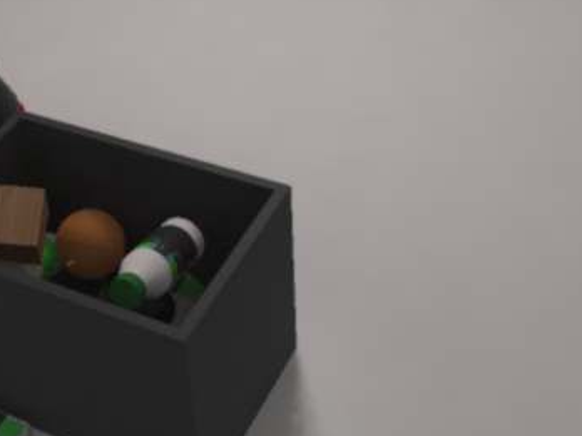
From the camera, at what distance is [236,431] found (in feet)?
3.41

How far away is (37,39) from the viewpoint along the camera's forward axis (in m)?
1.58

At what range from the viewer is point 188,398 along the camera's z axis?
91.3 cm

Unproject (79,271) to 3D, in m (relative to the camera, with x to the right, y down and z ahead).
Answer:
(-0.205, 0.052, 1.062)

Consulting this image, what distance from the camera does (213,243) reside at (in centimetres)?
107.7

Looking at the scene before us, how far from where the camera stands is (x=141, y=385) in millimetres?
933

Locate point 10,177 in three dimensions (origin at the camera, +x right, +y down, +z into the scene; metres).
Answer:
(-0.281, -0.040, 1.092)

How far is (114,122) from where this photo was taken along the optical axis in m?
1.43

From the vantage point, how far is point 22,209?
0.99 meters

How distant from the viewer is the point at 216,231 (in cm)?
106.4
